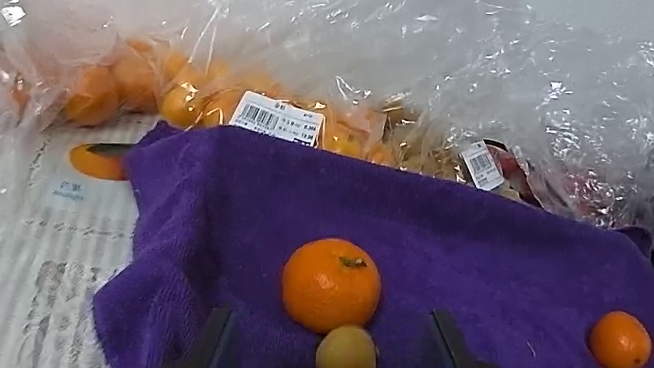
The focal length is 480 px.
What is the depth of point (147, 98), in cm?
31.0
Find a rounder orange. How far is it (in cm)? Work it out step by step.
Location: (332, 285)
Endpoints: (282, 296), (378, 274)
Apparent size = sqrt((378 - 282)**2 + (296 - 274)**2) = 98 px
Actual size ~ 4.1 cm
Depth = focal length * actual size / apparent size = 480 * 4.1 / 98 = 20.1 cm
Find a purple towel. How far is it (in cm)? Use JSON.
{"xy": [229, 201], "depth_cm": 23.6}
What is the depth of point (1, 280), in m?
0.167
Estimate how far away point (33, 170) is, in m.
0.226
